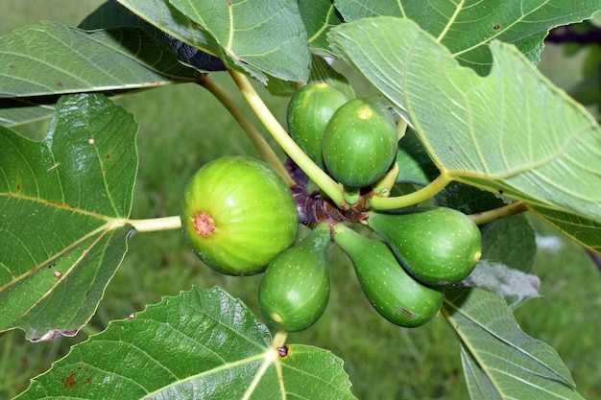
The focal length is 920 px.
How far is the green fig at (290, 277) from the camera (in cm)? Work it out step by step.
Edge pixels: (307, 234), (306, 329)
Physical size ≈ 3.5 cm
Size in pixels = √((307 - 306)² + (329 - 234)²) = 95 px
Depth = focal length · physical size / size in pixels = 920 · 3.5 / 95 = 33.9 cm
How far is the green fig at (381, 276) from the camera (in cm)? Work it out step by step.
Edge pixels: (332, 229), (434, 317)
Physical size ≈ 5.0 cm
Size in pixels = √((434 - 332)² + (317 - 229)²) = 135 px
Depth = focal length · physical size / size in pixels = 920 · 5.0 / 135 = 34.1 cm
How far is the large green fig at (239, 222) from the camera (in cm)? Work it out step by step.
Edge pixels: (237, 155), (237, 275)
Physical size ≈ 4.4 cm
Size in pixels = 275 - 155 = 120 px
Depth = focal length · physical size / size in pixels = 920 · 4.4 / 120 = 33.7 cm
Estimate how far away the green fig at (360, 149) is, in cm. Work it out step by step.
Edge pixels: (358, 98), (358, 189)
Physical size ≈ 3.3 cm
Size in pixels = 189 - 98 = 91 px
Depth = focal length · physical size / size in pixels = 920 · 3.3 / 91 = 33.4 cm
